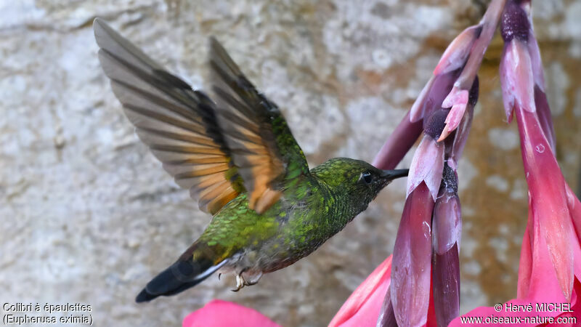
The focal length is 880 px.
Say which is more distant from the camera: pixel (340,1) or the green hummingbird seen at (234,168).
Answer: pixel (340,1)
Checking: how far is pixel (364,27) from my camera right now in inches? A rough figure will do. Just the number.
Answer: 14
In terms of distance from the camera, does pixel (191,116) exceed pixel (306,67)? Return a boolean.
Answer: False
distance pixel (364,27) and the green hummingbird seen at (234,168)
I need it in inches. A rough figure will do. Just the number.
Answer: 4
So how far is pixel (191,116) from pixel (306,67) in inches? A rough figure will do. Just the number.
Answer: 4
